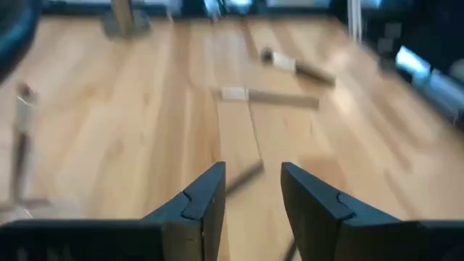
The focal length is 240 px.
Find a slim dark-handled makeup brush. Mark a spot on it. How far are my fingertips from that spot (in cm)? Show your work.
Where the fingertips would meet: pixel (255, 173), depth ≈ 11.0 cm
Slim dark-handled makeup brush: pixel (272, 58), depth ≈ 43.5 cm
Ahead = object depth - fingertip depth = 43.5 - 11.0 = 32.5 cm
Right of the fingertips ≈ 6.3 cm
Down from the fingertips ≈ -15.7 cm
Straight-line distance = sqrt(ahead^2 + right^2 + down^2) = sqrt(32.5^2 + 6.3^2 + (-15.7)^2) = 36.6 cm
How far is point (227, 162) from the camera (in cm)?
27.1
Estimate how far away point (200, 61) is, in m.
0.43
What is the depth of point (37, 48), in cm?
44.1
